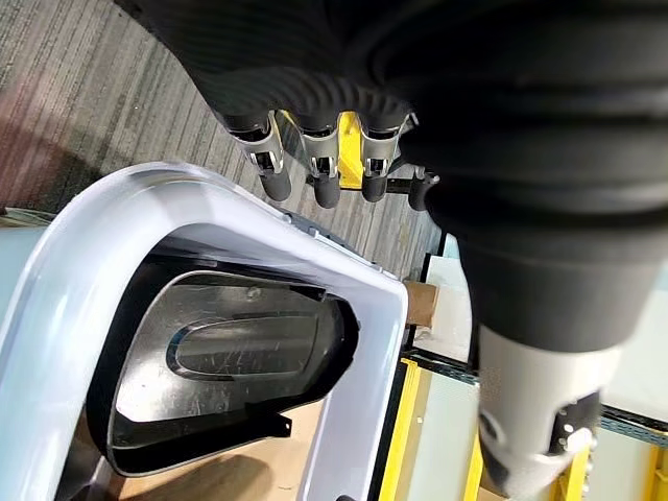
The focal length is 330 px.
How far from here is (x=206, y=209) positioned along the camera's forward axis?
148 millimetres

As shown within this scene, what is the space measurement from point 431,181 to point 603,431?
1.569 meters

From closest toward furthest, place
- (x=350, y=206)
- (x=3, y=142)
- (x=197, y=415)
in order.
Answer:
(x=197, y=415) → (x=3, y=142) → (x=350, y=206)

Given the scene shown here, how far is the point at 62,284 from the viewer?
0.364ft

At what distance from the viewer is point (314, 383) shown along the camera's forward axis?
38.1 centimetres

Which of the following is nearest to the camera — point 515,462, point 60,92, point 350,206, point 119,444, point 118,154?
point 515,462

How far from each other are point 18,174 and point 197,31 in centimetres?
52.6

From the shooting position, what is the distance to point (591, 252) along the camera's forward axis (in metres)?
0.048

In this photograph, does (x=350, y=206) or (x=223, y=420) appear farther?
(x=350, y=206)

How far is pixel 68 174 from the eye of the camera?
463 millimetres

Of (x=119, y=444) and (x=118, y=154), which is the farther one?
(x=118, y=154)

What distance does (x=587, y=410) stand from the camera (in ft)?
0.205

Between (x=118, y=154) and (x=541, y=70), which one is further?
(x=118, y=154)

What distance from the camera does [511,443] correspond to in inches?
2.78

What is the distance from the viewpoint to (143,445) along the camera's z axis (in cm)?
21.7

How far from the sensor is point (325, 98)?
8.8cm

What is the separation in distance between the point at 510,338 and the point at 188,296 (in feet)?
0.720

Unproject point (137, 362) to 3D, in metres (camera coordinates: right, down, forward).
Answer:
(-0.131, 0.060, 0.211)

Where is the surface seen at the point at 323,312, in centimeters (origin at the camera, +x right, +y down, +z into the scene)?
(-2.1, 5.0, 37.8)

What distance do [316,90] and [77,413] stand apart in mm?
135

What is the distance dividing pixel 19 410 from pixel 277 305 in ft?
0.688

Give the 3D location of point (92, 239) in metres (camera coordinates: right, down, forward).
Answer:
(-0.088, -0.010, 0.115)

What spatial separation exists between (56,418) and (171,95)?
0.609 metres
